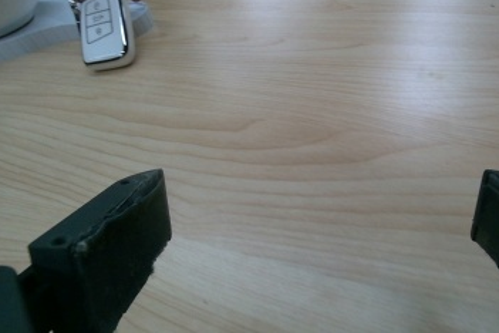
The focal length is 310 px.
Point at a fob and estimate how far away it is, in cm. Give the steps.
Position in the image: (105, 23)
Edge pixels: (81, 33), (131, 27)
Span in pixels = sqrt((131 - 81)^2 + (33 - 27)^2) = 50 px
True span: about 4.2 cm
Depth = focal length * true span / span in pixels = 310 * 4.2 / 50 = 26.0 cm
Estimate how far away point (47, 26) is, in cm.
29.7
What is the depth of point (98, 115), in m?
0.218
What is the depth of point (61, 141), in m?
0.204
